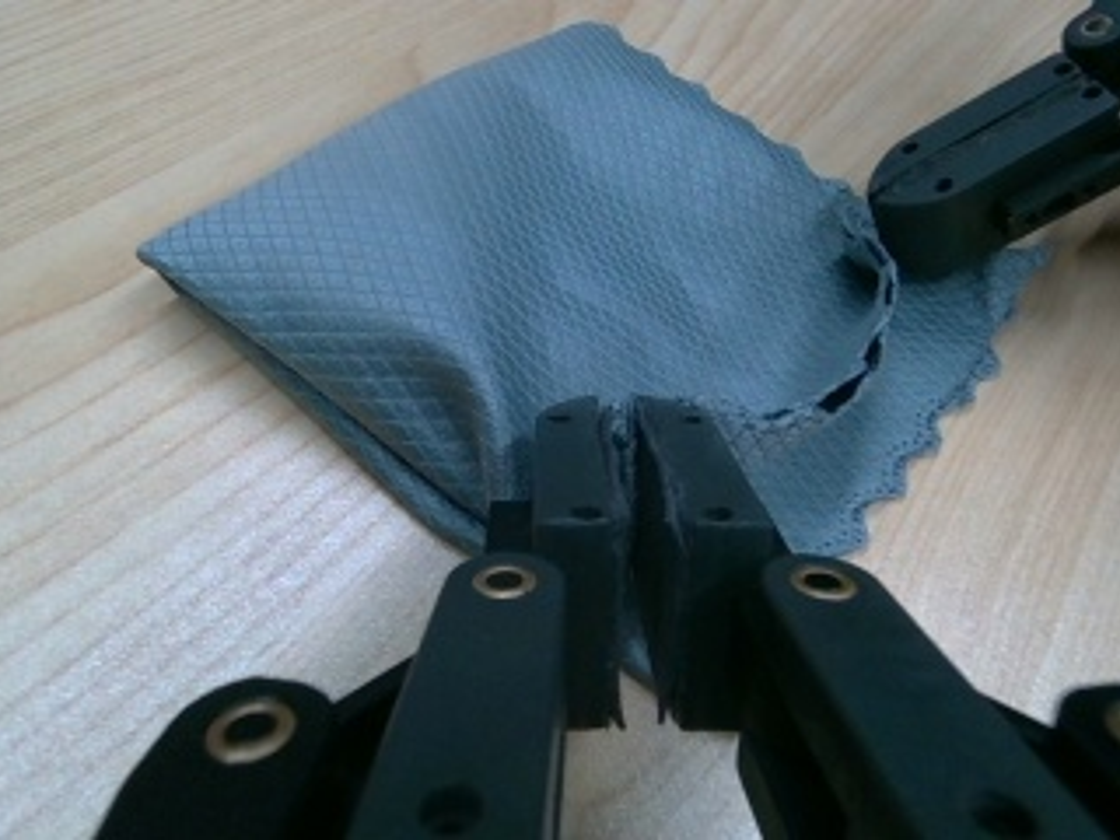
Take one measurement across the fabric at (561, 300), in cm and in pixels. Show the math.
True size ≈ 11.5 cm
Endpoints: (299, 162), (902, 481)
Size in the image = √((902 − 299)² + (481 − 162)²) = 682 px
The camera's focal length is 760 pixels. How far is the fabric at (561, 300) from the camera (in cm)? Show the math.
Depth = focal length × true size / size in the image = 760 × 11.5 / 682 = 12.8 cm
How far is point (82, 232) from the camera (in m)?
0.137
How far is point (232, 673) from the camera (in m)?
0.100
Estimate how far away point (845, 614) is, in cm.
6.2
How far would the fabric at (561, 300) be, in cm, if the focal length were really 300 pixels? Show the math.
Depth = focal length × true size / size in the image = 300 × 11.5 / 682 = 5.1 cm
